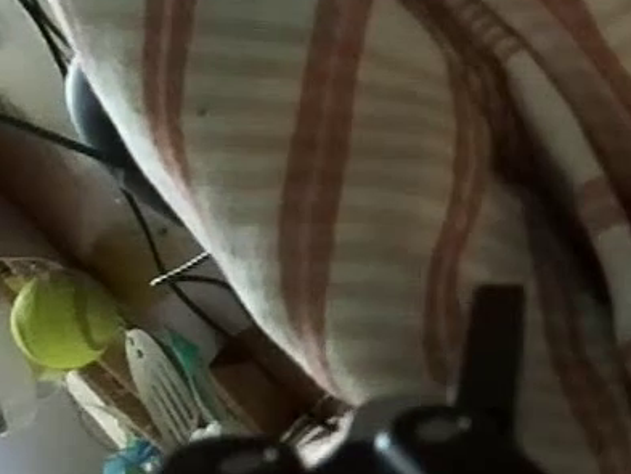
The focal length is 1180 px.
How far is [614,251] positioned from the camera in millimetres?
198

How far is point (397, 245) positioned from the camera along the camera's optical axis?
0.196 meters

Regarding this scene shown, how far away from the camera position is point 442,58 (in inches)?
8.53

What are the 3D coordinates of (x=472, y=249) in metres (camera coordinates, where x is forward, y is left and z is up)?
(0.204, -0.027, -0.002)

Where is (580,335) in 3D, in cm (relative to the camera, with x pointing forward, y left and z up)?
(21.2, -4.8, -1.8)

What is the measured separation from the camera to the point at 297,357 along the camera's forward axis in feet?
0.672

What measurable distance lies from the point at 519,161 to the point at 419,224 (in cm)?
3.3

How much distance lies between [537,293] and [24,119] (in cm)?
49.9

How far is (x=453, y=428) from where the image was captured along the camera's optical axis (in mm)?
119

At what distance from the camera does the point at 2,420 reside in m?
1.061

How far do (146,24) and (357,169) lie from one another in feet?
0.140

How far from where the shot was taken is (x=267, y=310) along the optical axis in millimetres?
204

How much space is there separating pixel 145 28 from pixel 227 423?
0.512 metres

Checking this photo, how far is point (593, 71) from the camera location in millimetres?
203

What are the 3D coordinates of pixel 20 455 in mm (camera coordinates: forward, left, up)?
(2286, 516, -393)

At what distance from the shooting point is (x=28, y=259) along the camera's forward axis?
2.779ft
